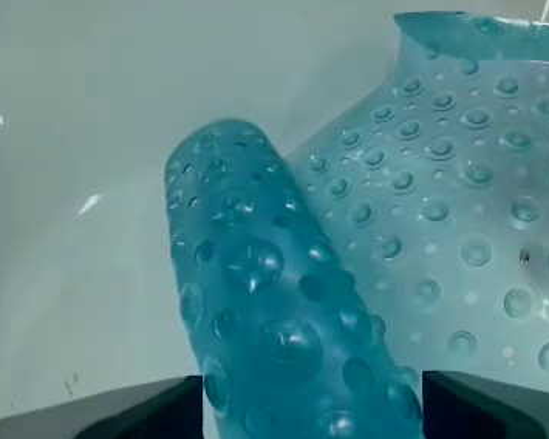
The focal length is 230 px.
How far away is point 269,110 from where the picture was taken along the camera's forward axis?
0.246 m

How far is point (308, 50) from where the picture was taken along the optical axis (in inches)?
8.37

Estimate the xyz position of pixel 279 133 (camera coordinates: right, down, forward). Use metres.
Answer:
(0.004, -0.096, 0.263)

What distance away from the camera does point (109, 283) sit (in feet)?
0.947

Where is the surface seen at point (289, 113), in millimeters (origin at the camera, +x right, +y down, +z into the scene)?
(14, -115, 250)

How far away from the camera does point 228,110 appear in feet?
0.788

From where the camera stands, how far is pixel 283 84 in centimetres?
23.2

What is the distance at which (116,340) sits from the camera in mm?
283

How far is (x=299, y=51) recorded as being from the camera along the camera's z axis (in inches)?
8.39

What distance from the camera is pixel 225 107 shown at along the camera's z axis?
238 millimetres

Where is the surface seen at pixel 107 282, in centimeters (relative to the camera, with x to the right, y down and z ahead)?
(-23.3, 7.6, 28.8)

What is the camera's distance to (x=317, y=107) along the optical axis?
0.250 metres
